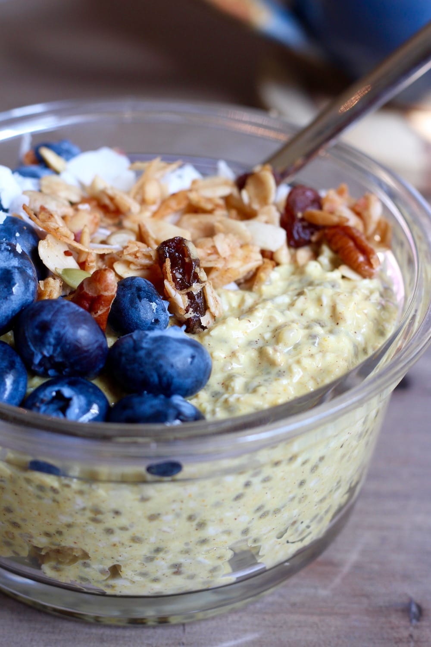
1. How far into the scene is the shredded coconut flake seen at <101, 168>, counting from the camera, in cm? A rough figure will do. Just the number.
22
